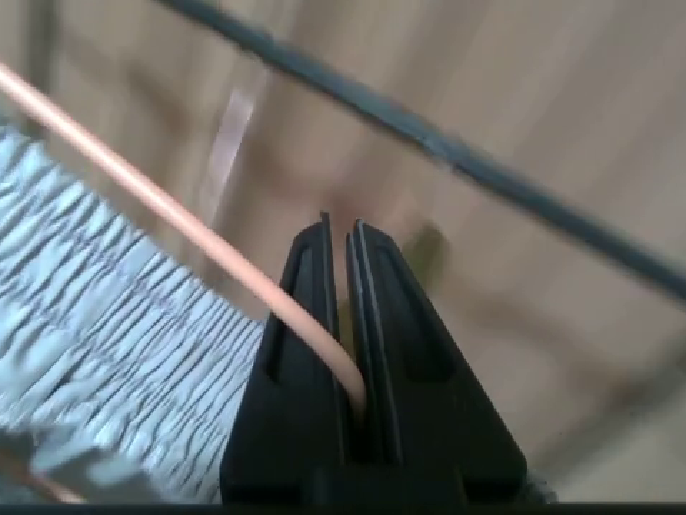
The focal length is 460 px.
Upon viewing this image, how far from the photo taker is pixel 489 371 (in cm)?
83.7

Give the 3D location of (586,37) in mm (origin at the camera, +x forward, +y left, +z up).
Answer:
(560, -280, 253)

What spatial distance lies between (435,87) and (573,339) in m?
0.442

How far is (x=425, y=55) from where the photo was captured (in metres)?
0.606

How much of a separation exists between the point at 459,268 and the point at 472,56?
314 millimetres

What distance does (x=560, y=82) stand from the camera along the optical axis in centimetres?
58.9

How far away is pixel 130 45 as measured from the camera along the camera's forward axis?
698 millimetres

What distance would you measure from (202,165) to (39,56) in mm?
315

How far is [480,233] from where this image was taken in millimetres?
717

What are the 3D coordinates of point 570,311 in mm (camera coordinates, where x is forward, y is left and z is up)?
(731, -343, -81)

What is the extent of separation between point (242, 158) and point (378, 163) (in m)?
0.219

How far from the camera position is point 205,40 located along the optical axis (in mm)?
666

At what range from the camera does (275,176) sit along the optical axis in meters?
0.748

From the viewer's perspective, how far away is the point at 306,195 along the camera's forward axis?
30.31 inches

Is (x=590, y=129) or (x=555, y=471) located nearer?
(x=590, y=129)

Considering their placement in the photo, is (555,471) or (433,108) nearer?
(433,108)

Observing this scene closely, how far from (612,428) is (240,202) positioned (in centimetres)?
73.1

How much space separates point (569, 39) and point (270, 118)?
0.395 m

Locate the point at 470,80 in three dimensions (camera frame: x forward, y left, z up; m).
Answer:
(0.608, -0.162, 0.224)

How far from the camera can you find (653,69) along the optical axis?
21.71 inches
